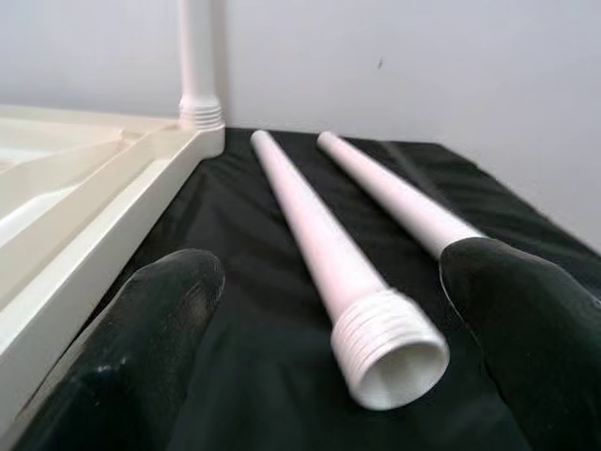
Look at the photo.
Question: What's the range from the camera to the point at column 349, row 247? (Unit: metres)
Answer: 0.250 metres from the camera.

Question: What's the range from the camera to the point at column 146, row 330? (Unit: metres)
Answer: 0.064 metres from the camera.

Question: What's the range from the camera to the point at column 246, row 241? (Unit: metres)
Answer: 0.318 metres from the camera.

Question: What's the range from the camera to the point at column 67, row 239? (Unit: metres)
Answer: 0.274 metres from the camera.

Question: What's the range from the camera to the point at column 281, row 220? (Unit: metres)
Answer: 0.358 metres from the camera.

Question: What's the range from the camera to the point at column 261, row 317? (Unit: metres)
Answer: 0.233 metres from the camera.

